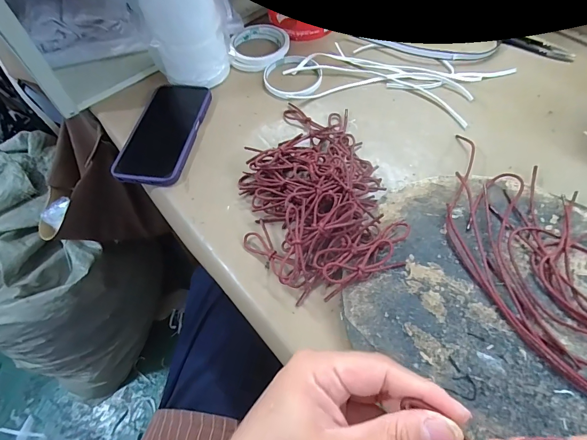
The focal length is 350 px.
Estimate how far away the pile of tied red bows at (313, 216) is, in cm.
36.6
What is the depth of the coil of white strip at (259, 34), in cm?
52.8
